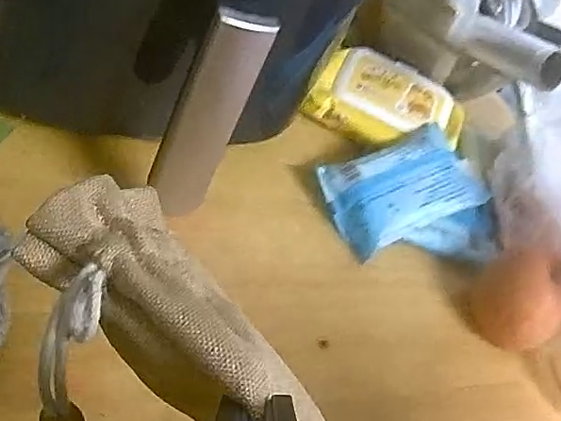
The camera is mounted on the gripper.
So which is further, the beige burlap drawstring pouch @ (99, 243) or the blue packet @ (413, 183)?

The blue packet

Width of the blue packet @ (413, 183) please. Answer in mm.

65 mm

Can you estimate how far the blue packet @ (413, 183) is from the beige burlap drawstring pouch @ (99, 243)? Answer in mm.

372 mm

